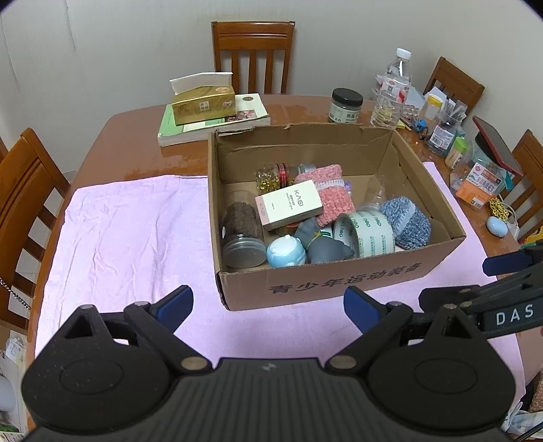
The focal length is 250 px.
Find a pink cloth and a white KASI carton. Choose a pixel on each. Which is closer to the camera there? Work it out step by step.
Pink cloth: pixel (136, 231), depth ≈ 34.0 cm
White KASI carton: pixel (290, 204), depth ≈ 30.8 cm
Comparison: 30.8 < 34.0
Answer: white KASI carton
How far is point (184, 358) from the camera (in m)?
0.06
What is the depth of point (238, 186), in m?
0.40
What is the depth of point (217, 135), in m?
0.33
